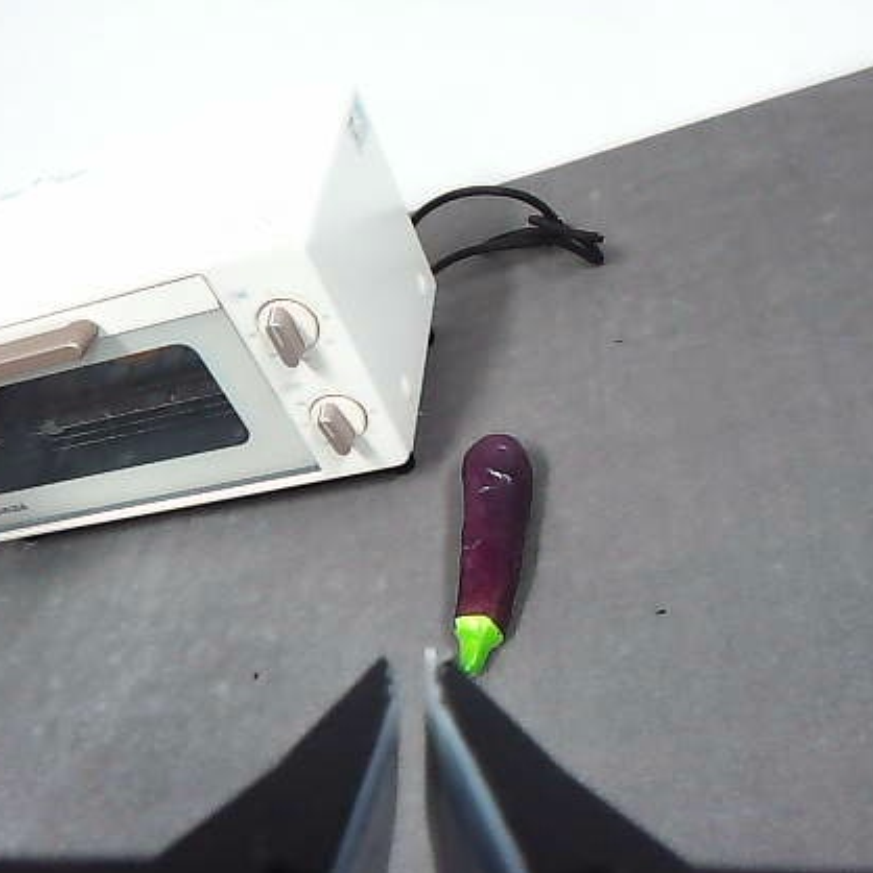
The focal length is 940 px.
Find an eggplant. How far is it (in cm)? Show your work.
Location: (489, 533)
Endpoints: (459, 553), (524, 557)
Size in pixels = sqrt((524 - 459)**2 + (557 - 553)**2) = 65 px
Actual size ~ 3.8 cm
Depth = focal length * actual size / size in pixels = 940 * 3.8 / 65 = 55.0 cm
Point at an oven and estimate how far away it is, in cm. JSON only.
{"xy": [155, 272], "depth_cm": 53.6}
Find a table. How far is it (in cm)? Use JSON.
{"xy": [782, 418], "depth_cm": 57.8}
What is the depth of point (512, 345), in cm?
71.8
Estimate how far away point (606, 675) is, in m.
0.497
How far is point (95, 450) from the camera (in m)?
0.657
